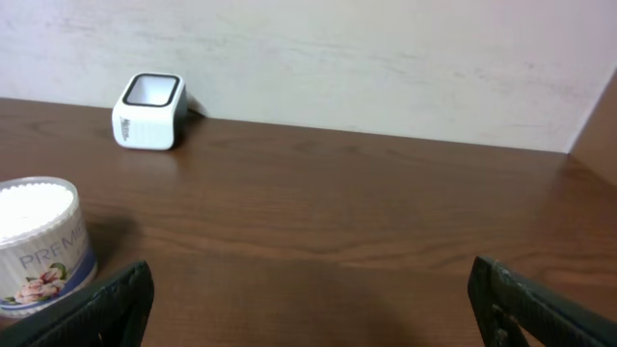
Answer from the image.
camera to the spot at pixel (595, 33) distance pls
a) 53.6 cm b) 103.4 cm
a) 53.6 cm
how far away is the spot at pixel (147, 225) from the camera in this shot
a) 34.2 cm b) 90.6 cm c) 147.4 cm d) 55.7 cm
a) 34.2 cm
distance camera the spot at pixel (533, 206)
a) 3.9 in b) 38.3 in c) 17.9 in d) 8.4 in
c) 17.9 in
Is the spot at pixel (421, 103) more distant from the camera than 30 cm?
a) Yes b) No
a) Yes
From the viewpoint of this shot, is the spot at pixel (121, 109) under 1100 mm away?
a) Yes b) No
a) Yes
